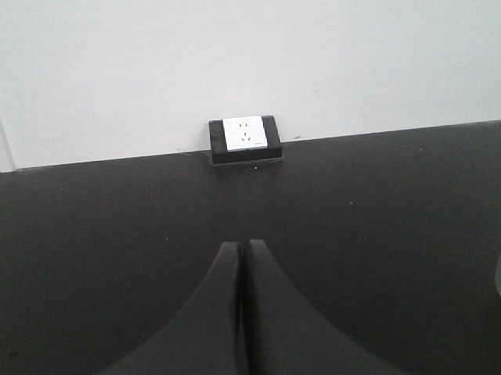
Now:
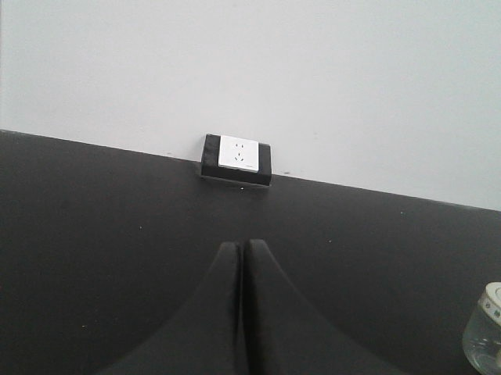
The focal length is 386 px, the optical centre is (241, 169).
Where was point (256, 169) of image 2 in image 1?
[265, 145]
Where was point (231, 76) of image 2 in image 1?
[216, 59]
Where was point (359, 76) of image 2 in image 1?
[346, 21]
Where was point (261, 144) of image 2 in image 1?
[264, 117]
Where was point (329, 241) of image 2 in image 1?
[350, 202]
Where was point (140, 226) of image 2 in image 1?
[166, 237]
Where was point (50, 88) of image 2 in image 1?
[50, 119]
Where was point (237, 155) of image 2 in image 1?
[243, 135]
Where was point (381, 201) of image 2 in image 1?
[398, 142]
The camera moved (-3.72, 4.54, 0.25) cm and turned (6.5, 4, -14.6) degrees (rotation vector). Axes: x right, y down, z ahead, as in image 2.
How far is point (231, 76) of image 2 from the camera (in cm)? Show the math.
In image 1: (216, 59)
Lens distortion: small
Without the rotation = (216, 59) rotated by (-6.5, -4, 14.6) degrees = (213, 98)
Shift in y = 98 - 76 = 22 px
Pixels from centre = 98 - 169 = -71 px
Depth = (focal length × move down - pixels from centre × move ahead) / shift = (386 × 4.54 - (-71) × 0.25) / 22 = (1752.44 - (-17.75)) / 22 = 1770.19 / 22 = 80.5 cm
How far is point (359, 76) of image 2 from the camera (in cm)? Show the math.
In image 1: (346, 21)
Lens distortion: small
Without the rotation = (346, 21) rotated by (-6.5, -4, 14.6) degrees = (342, 97)
Shift in y = 97 - 76 = 21 px
Pixels from centre = 97 - 169 = -72 px
Depth = (focal length × move down - pixels from centre × move ahead) / shift = (386 × 4.54 - (-72) × 0.25) / 21 = (1752.44 - (-18)) / 21 = 1770.44 / 21 = 84.3 cm
